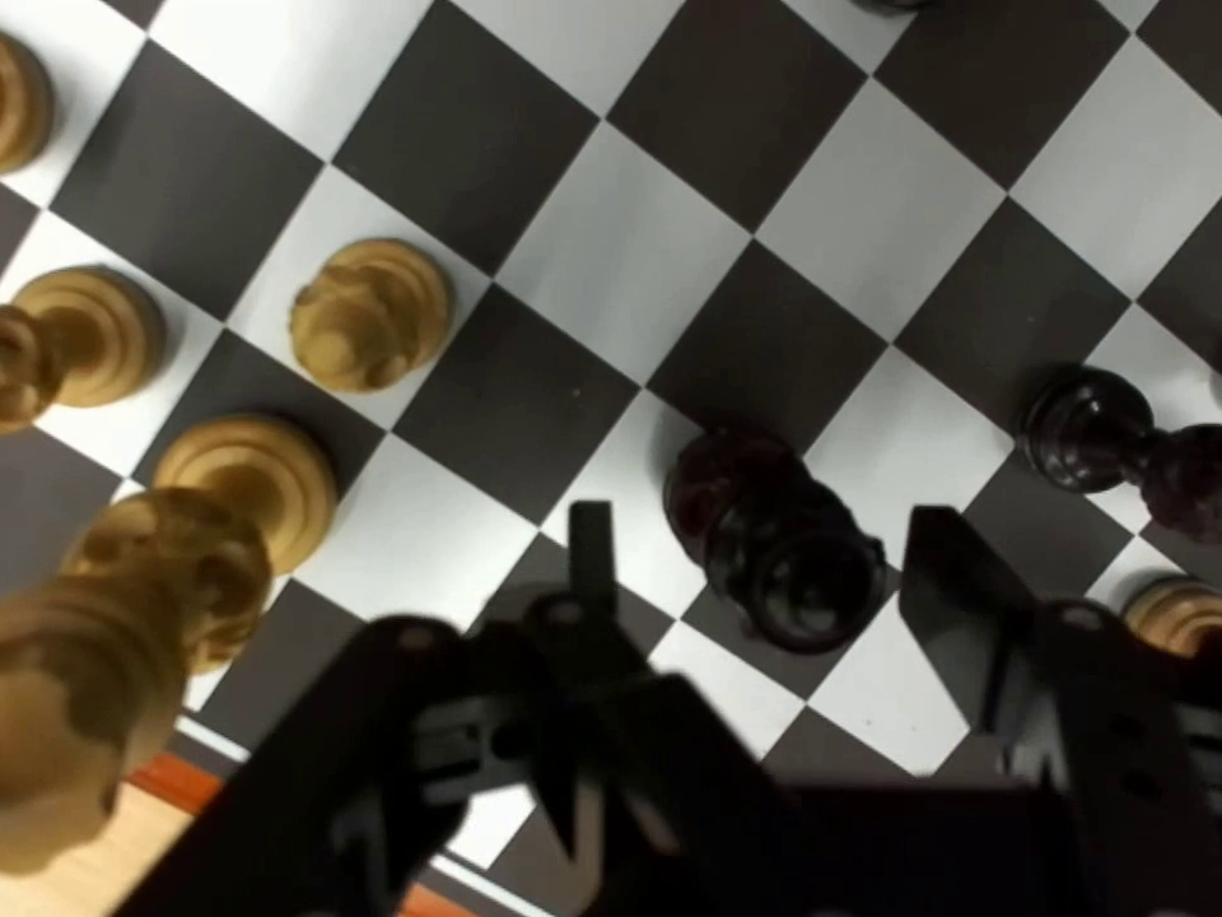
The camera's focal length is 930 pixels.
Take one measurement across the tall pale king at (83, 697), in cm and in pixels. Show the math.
Actual span ≈ 2.7 cm
Edges: (0, 600), (140, 763)
Span in the image = √((140 − 0)² + (763 − 600)²) = 215 px
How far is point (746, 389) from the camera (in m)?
0.207
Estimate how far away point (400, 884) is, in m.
0.105
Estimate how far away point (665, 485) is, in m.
0.204
